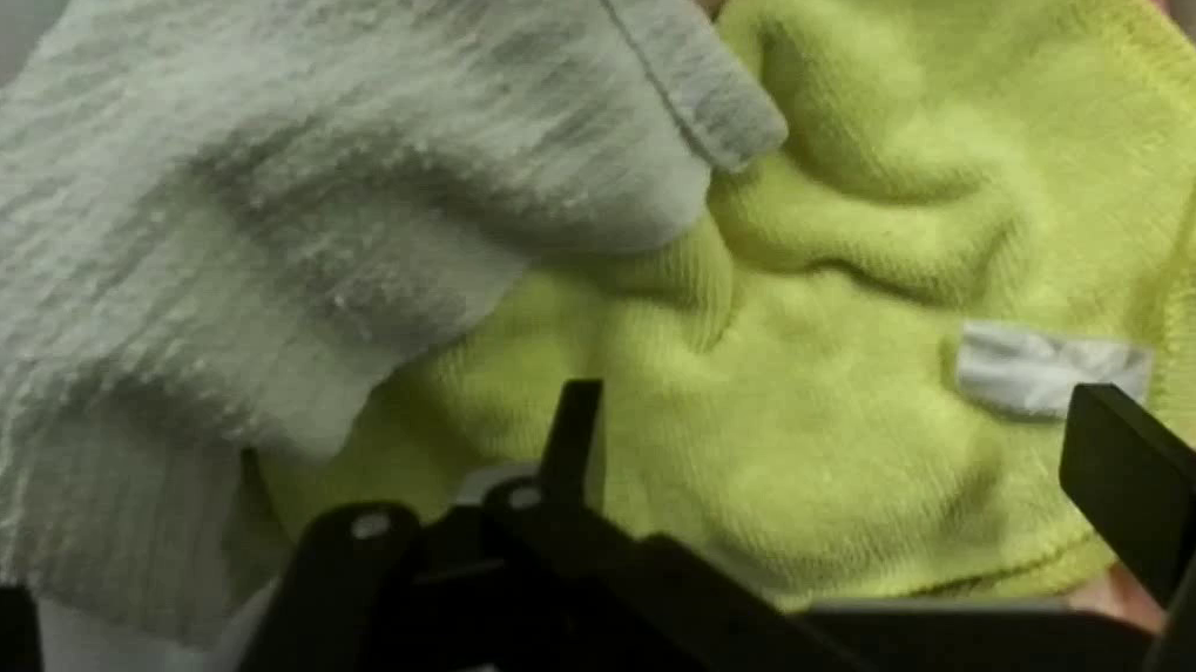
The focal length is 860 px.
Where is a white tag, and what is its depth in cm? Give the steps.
Location: (1031, 365)
Edges: (954, 360), (1144, 392)
Size in the image = sqrt((1144 - 954)**2 + (392 - 360)**2) = 193 px
Real size ~ 3.8 cm
Distance from the camera = focal length * real size / size in the image = 860 * 3.8 / 193 = 16.9 cm
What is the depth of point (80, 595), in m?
0.185
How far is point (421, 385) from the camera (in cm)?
18.4
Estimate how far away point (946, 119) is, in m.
0.178
